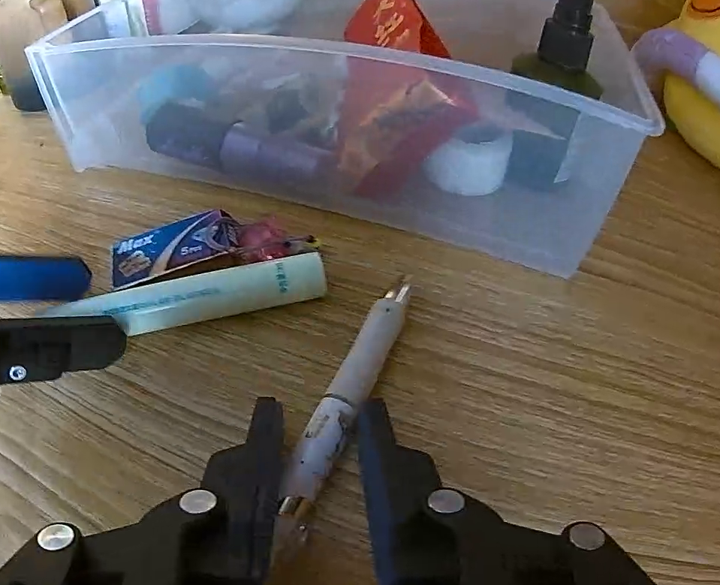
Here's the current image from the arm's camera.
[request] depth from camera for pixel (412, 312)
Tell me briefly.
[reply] 16 cm or so.
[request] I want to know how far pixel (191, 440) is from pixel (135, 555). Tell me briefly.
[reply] Around 7 cm.
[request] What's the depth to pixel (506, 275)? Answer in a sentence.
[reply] That's 17 cm.
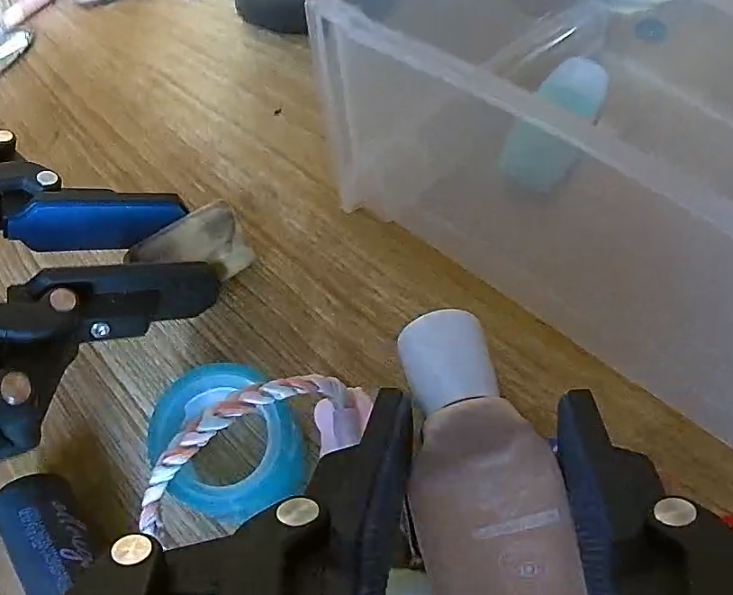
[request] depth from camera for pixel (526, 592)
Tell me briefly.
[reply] 9 cm or so.
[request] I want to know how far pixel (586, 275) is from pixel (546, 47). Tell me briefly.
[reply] Around 13 cm.
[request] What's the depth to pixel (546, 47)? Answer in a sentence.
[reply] That's 21 cm.
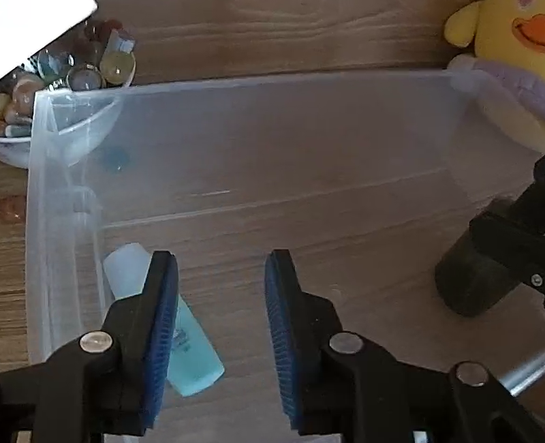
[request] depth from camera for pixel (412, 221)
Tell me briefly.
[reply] 25 cm or so.
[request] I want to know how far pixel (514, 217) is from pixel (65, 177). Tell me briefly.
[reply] Around 21 cm.
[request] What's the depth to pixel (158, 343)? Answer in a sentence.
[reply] That's 8 cm.
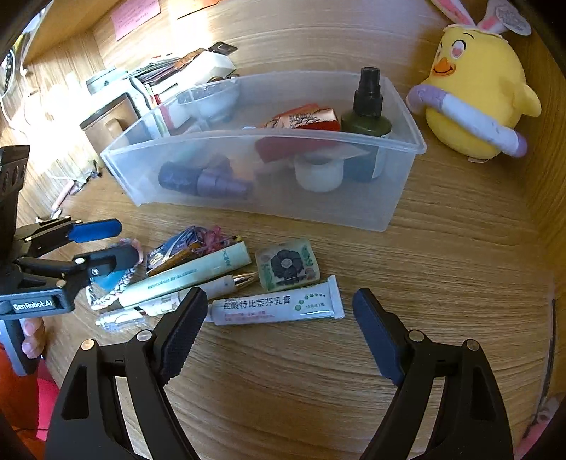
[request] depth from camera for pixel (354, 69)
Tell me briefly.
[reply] 25 cm or so.
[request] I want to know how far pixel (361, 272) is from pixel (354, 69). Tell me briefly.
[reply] Around 31 cm.
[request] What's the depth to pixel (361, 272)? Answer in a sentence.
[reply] That's 13 cm.
